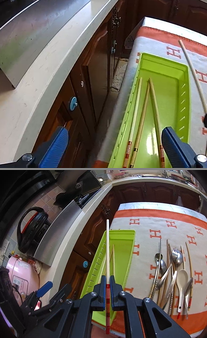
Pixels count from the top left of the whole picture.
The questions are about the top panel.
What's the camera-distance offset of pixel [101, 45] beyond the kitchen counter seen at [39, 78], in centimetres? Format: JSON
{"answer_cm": 31.9}

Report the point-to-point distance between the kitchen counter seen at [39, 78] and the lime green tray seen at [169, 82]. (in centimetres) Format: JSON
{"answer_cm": 27.8}

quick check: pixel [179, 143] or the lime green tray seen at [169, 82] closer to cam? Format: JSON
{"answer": "pixel [179, 143]"}

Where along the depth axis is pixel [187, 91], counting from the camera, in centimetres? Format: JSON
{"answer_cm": 25.2}

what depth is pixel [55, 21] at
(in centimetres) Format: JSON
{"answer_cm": 25.9}

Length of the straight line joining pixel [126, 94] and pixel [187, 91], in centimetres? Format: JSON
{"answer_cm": 12.8}

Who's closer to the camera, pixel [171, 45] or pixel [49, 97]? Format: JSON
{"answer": "pixel [49, 97]"}

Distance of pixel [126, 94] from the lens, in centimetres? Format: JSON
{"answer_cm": 29.9}

